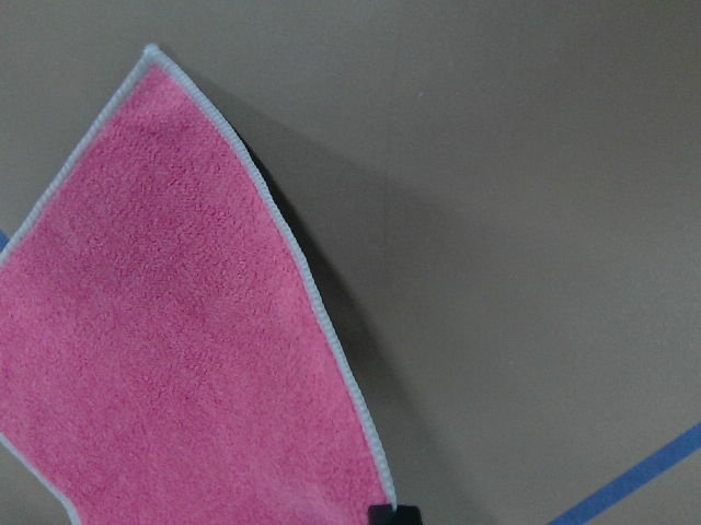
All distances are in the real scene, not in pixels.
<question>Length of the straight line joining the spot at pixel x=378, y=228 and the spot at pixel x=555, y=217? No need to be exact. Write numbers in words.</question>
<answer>seventy-eight millimetres</answer>
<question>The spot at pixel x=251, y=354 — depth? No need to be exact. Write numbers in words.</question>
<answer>two hundred fifty millimetres</answer>
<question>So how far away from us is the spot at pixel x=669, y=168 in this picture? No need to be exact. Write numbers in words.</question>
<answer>two hundred eight millimetres</answer>
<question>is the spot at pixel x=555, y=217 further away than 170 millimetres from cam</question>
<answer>yep</answer>
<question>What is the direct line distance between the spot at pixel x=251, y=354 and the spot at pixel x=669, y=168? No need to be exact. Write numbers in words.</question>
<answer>two hundred four millimetres</answer>
